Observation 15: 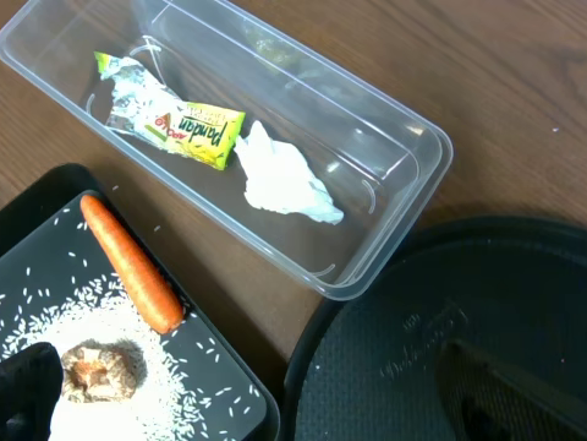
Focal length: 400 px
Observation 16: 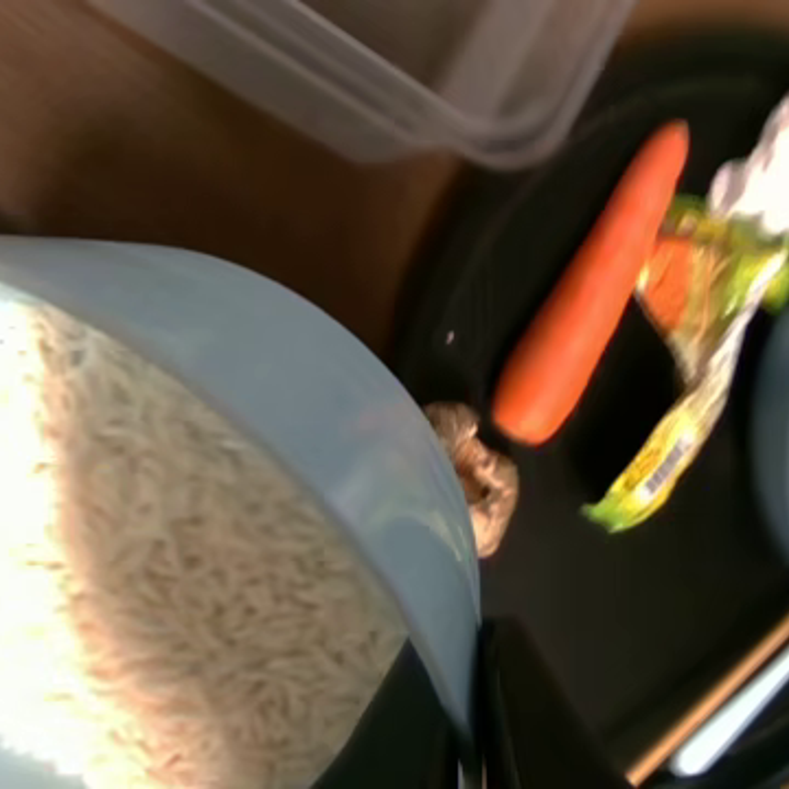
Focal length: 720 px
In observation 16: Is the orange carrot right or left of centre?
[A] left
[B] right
[B]
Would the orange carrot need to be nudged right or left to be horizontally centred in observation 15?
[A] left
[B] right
[B]
